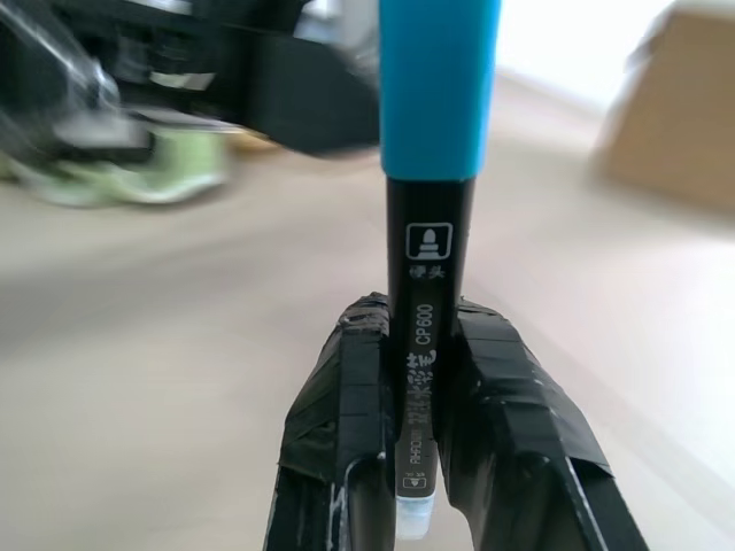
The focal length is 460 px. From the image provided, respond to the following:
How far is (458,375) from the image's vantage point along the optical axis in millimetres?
72

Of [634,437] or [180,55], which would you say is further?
[634,437]

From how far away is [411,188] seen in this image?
60 mm

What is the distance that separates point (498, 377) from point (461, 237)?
2.1 cm

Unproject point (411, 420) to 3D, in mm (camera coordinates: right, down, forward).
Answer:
(8, 25, 78)

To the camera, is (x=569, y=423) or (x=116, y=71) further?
(x=116, y=71)

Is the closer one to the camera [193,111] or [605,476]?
[605,476]

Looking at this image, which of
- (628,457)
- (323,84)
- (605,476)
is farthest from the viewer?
(628,457)

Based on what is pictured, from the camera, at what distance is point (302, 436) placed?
0.201ft

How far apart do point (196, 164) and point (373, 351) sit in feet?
0.97

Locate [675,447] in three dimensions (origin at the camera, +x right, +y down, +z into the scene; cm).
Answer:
(14.7, 8.0, 21.1)

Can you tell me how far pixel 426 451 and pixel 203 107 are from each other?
10.0 centimetres

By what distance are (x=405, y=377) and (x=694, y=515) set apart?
192 millimetres

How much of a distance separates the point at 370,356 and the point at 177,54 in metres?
0.09

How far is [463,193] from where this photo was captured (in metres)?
0.06

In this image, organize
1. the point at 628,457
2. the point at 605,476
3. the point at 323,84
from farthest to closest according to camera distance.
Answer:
the point at 628,457, the point at 323,84, the point at 605,476

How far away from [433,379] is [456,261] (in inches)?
0.84

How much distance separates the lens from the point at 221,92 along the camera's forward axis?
117mm

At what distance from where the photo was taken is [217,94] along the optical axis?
117 millimetres

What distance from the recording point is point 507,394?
63 millimetres

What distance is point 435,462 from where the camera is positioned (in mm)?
86

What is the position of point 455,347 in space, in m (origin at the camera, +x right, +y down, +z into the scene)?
(0.015, 0.012, 0.076)

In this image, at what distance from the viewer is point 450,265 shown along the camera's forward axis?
6.5cm
